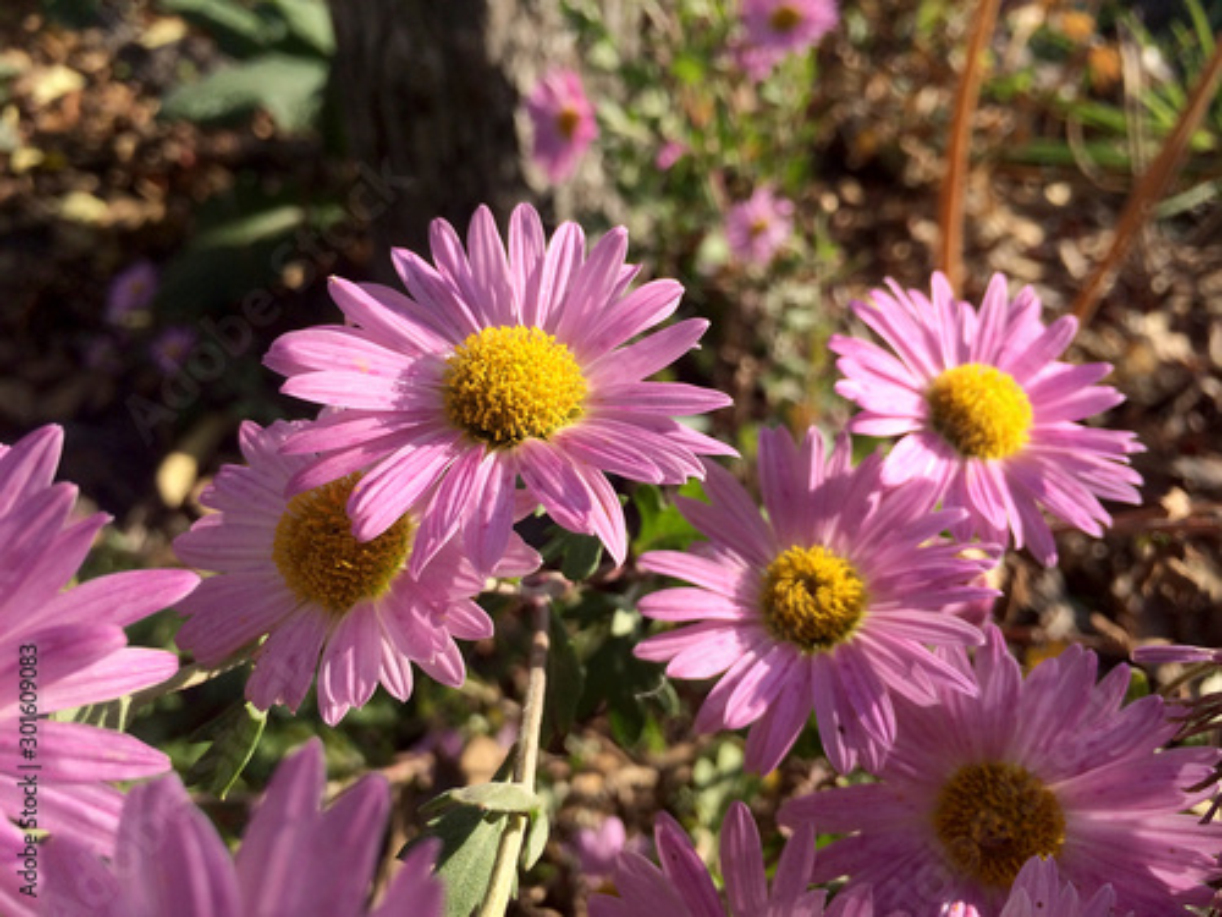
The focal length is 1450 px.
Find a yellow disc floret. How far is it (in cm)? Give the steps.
Location: (336, 551)
Endpoints: (279, 524), (394, 575)
Size in the image = √((394 − 279)² + (575 − 524)²) = 126 px
True size ≈ 1.6 cm
Depth = focal length × true size / size in the image = 1450 × 1.6 / 126 = 18.4 cm
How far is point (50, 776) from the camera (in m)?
0.157
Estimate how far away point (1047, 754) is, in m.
0.191
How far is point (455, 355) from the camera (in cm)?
18.9
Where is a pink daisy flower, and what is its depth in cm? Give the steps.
Location: (497, 387)
Endpoints: (287, 392), (717, 392)
Size in the image = 717 − 287 = 430 px
True size ≈ 5.5 cm
Depth = focal length × true size / size in the image = 1450 × 5.5 / 430 = 18.5 cm
